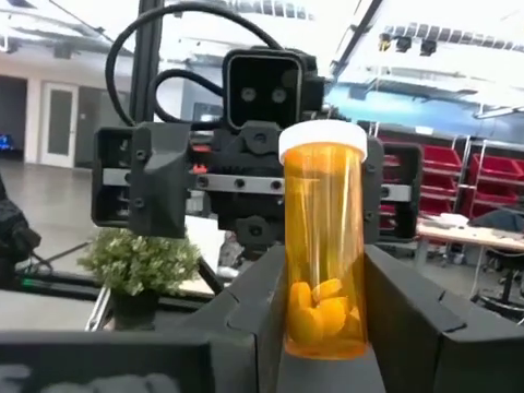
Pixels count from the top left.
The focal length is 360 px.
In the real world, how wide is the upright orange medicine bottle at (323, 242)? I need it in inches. 0.9 inches.
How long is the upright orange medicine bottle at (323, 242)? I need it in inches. 2.6 inches.
